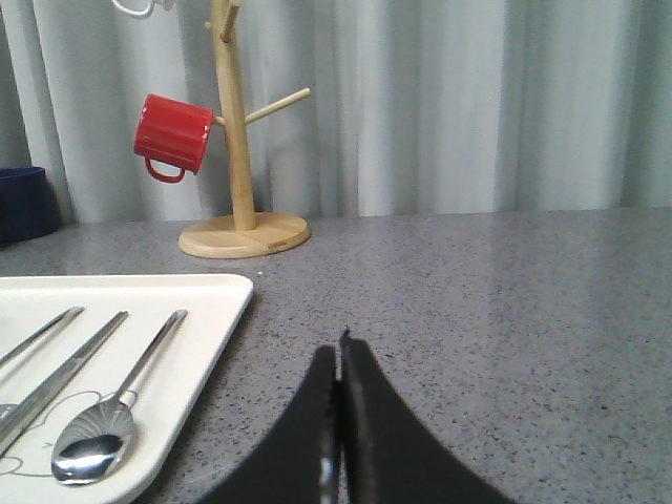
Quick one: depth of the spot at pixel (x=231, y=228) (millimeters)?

604 mm.

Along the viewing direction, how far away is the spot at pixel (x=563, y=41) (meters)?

0.609 m.

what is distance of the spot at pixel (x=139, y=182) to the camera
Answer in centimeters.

70.7 cm.

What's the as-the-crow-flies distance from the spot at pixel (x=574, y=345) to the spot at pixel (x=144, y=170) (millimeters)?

571 mm.

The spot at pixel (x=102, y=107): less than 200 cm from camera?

Yes.

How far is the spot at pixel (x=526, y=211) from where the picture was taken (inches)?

26.2 in.

